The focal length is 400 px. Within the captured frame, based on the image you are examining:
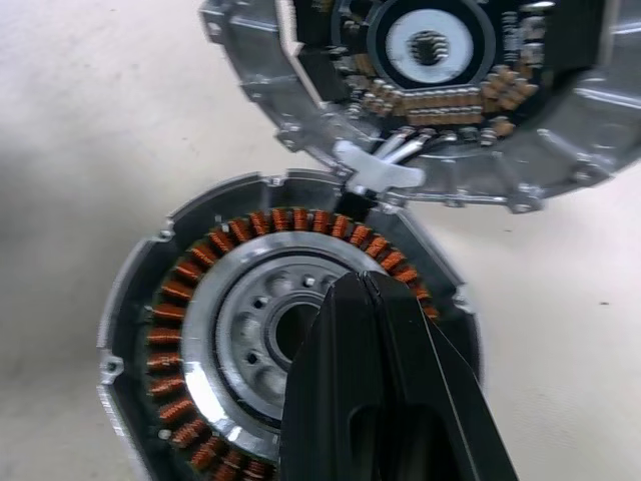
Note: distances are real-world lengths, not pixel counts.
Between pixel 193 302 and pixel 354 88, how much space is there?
0.067 m

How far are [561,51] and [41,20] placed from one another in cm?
19.4

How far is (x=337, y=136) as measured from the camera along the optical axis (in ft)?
0.342

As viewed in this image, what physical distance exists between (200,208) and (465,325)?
0.078 meters

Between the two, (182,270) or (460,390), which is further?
(182,270)

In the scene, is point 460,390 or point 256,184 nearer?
point 460,390

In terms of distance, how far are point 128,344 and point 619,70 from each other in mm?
115

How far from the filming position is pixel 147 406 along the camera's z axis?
91 millimetres

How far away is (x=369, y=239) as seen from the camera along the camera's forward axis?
0.390ft

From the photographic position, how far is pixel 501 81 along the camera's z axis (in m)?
0.081

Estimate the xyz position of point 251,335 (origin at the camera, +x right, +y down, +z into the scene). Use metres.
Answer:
(-0.017, 0.023, 0.101)

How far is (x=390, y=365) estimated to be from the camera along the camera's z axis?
0.062 metres

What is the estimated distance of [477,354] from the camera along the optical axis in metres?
0.102

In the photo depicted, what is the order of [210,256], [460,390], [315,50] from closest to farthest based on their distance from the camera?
[460,390]
[315,50]
[210,256]

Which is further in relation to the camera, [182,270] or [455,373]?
[182,270]

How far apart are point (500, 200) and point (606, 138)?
2.7 cm

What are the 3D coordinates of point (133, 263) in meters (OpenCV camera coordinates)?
(-0.045, 0.005, 0.097)

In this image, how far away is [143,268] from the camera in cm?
10.0

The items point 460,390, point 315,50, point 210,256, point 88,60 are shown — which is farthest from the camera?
point 88,60

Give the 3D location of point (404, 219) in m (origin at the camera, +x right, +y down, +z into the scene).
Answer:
(0.025, -0.007, 0.117)

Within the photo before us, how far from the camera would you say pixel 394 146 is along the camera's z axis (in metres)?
0.101

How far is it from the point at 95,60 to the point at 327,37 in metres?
0.122

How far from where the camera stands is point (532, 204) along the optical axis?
9.6cm
